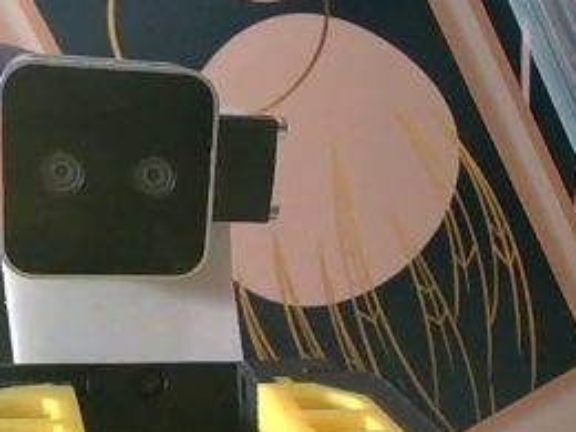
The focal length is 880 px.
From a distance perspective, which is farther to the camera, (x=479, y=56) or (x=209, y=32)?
(x=479, y=56)

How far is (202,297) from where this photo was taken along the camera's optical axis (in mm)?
188

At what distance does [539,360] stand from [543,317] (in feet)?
0.131

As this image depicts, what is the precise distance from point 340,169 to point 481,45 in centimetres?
17.0

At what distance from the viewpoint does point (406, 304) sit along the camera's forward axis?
80.2cm

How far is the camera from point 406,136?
2.641 feet

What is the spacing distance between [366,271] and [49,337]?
0.626 m

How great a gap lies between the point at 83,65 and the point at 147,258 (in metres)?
0.040

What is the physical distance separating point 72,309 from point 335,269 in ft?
2.018

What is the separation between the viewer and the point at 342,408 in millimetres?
154

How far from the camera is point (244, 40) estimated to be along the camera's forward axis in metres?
0.775

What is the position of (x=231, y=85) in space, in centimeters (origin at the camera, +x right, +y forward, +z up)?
(-4.9, 77.2, 11.0)

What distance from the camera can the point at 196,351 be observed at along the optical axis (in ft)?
0.612

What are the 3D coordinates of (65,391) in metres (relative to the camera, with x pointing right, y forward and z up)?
(-0.040, 0.151, -0.031)

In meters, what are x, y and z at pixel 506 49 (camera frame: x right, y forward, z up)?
(0.195, 0.823, 0.146)

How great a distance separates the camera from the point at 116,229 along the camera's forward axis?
181mm

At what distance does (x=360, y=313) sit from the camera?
79.3 cm

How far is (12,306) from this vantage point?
0.182m

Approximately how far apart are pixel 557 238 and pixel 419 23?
0.765ft
